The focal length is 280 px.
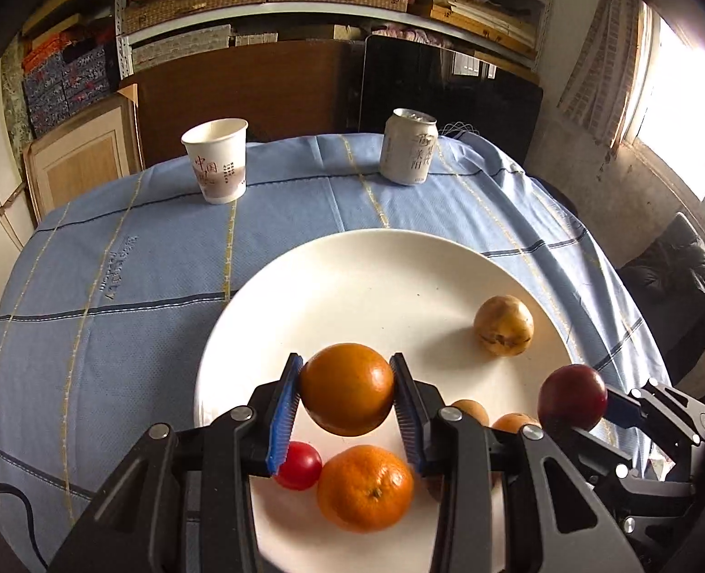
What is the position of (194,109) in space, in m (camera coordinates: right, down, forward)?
(-0.576, -0.661, 0.759)

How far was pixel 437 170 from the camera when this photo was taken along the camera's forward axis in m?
0.382

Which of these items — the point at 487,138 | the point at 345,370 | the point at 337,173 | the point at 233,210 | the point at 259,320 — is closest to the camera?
the point at 345,370

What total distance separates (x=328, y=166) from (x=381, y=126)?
2.639 ft

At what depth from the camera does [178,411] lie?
146 mm

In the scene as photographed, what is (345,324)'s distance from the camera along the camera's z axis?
19.8 centimetres

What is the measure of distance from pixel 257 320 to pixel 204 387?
0.055 metres

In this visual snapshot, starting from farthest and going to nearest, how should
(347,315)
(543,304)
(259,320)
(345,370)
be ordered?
1. (543,304)
2. (347,315)
3. (259,320)
4. (345,370)

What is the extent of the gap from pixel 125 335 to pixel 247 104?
3.255 feet

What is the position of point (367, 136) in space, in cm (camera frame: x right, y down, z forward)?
(2.5, -23.7, 39.9)

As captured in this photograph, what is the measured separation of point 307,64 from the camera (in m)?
0.779

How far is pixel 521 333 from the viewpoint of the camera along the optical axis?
16.3 centimetres

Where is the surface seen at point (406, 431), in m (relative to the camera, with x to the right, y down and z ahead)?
(0.019, 0.049, 0.086)

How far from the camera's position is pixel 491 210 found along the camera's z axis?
33.4 centimetres

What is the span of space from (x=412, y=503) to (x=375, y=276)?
0.542ft

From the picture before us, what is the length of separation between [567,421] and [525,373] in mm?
101

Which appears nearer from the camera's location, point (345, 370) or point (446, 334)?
point (345, 370)

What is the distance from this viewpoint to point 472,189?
1.186ft

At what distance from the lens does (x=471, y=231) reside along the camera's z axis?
0.298m

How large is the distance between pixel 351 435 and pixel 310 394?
0.079 ft

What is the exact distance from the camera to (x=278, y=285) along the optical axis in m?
0.183

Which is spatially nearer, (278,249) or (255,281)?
(255,281)

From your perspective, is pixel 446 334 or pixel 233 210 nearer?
pixel 446 334
